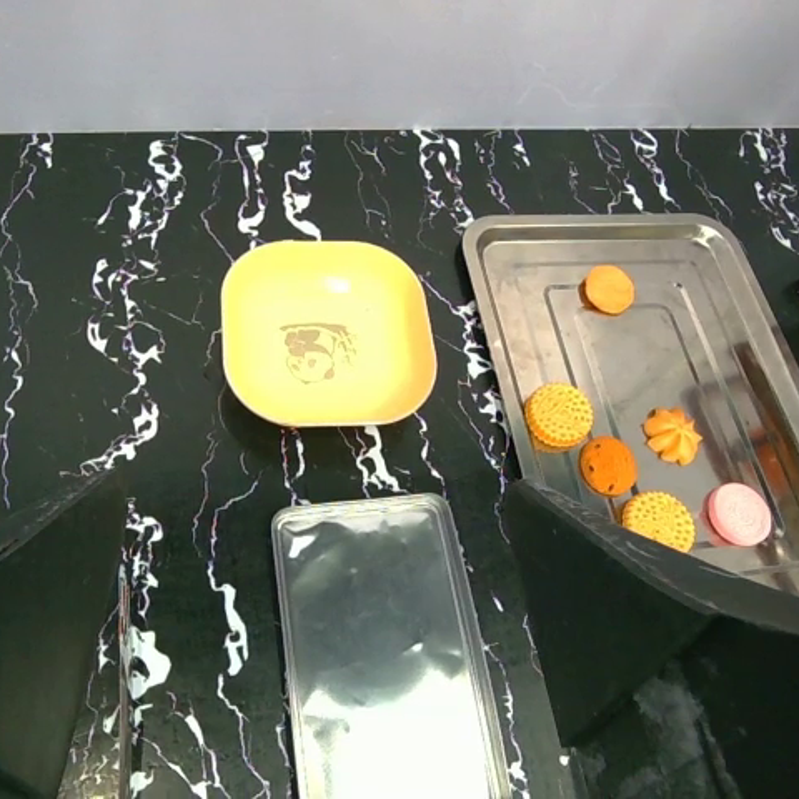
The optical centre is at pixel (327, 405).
Work out the vector from the gripper's fingertips to the round pink sandwich cookie, giving x, y, z in inches along the camera axes x forward, y left, z up. Answer: (12.1, -11.7, -2.4)
